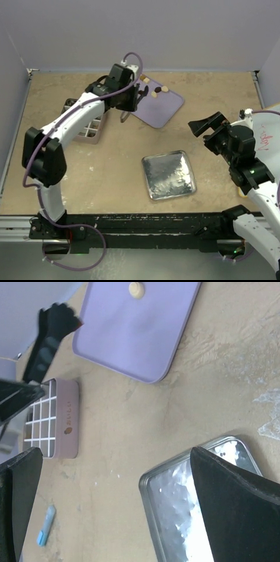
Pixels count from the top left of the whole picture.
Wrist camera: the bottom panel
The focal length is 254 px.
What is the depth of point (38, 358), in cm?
36.3
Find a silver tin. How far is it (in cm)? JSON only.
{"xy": [170, 498], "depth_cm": 37.4}
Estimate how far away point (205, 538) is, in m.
0.328
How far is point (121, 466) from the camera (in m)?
0.466
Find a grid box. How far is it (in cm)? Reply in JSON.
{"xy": [50, 419], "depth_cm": 57.3}
